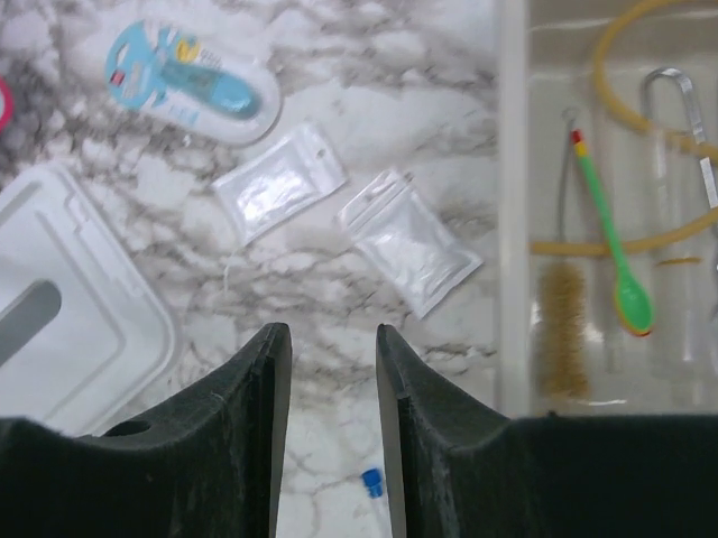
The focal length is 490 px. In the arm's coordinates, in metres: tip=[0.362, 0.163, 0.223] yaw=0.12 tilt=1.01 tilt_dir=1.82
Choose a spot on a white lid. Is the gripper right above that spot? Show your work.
White lid: pixel (34, 336)
Going straight down, the gripper lands at: (401, 333)
Offset right in the image ≈ -0.299 m
Offset up in the image ≈ -0.002 m
Image right, in the arm's axes = (cos(yaw), sin(yaw)) = (cos(0.12), sin(0.12)) = (0.993, 0.120)
Image up, in the arm's axes = (-sin(yaw), cos(yaw)) = (-0.120, 0.993)
Move = offset right × image right + offset up × image up = -0.299 × (0.993, 0.120) + (-0.002) × (-0.120, 0.993) = (-0.297, -0.038) m
Goal = tip + move = (0.362, 0.163) + (-0.297, -0.038) = (0.065, 0.125) m
Length of the move = √((-0.297)² + (-0.038)²) = 0.299 m
Lined up (within 0.02 m)? 0.299 ≥ 0.02, so no
